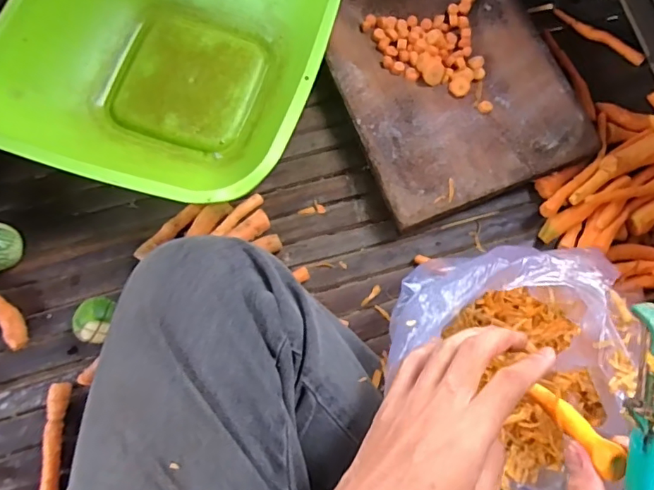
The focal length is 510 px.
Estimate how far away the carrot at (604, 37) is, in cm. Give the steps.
Edge pixels: (552, 10), (644, 61)
Actual span ≈ 12.2 cm
Span in the image = √((644 − 552)² + (61 − 10)²) = 105 px
Depth = focal length × actual span / span in the image = 510 × 12.2 / 105 = 59.3 cm
